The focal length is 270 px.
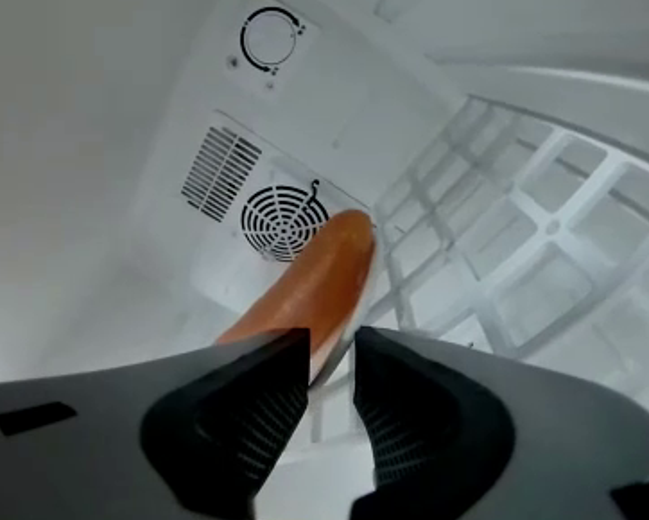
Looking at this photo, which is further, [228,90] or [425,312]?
[425,312]

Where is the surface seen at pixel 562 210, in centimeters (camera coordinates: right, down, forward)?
(7.8, -1.2, 7.1)

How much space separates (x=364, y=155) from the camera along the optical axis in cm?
19.8

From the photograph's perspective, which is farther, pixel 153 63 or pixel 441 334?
pixel 441 334

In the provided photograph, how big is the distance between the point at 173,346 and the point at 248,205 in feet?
0.596

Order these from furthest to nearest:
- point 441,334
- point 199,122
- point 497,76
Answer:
point 441,334
point 199,122
point 497,76

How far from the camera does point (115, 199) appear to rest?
204 mm

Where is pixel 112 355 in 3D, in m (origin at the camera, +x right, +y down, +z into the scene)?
(-0.205, 0.103, 0.232)

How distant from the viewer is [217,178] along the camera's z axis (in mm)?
221

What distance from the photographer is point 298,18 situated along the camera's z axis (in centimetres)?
13.7

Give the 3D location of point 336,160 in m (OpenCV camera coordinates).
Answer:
(0.009, -0.078, 0.203)

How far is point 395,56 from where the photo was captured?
0.487ft

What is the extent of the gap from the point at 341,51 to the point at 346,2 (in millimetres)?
34

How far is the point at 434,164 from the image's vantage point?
188 mm

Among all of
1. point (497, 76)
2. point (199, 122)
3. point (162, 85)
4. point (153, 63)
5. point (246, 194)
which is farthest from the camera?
point (246, 194)

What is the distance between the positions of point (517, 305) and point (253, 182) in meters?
0.297

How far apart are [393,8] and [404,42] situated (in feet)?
0.157

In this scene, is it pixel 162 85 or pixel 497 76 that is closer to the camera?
pixel 497 76

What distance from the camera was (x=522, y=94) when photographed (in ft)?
0.271

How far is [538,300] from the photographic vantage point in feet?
0.792

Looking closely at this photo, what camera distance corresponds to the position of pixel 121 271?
0.281 m

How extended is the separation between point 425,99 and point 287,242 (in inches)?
6.63

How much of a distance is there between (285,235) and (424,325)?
195mm
